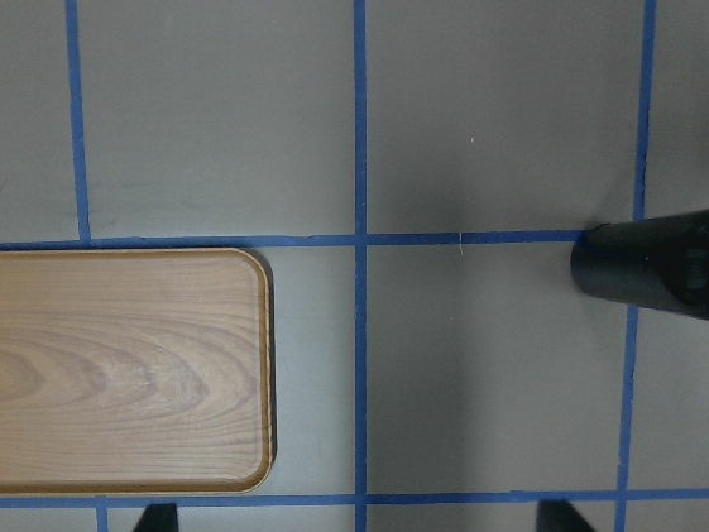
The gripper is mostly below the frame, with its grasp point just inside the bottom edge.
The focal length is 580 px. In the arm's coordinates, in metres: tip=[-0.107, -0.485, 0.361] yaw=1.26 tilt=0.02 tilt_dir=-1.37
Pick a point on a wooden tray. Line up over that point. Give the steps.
Wooden tray: at (90, 372)
Where the gripper would land: (328, 323)
Offset right in the image ≈ -0.215 m
Offset up in the image ≈ -0.044 m
Image right, in the arm's axes = (cos(yaw), sin(yaw)) = (cos(1.26), sin(1.26)) = (0.306, 0.952)
Image up, in the arm's axes = (-sin(yaw), cos(yaw)) = (-0.952, 0.306)
Move = offset right · image right + offset up · image up = -0.215 · (0.306, 0.952) + (-0.044) · (-0.952, 0.306) = (-0.024, -0.218) m
New position = tip + move = (-0.107, -0.485) + (-0.024, -0.218) = (-0.131, -0.703) m
Length of the move = √((-0.024)² + (-0.218)²) = 0.219 m
Lined up before moving (within 0.02 m)? 0.219 ≥ 0.02, so no
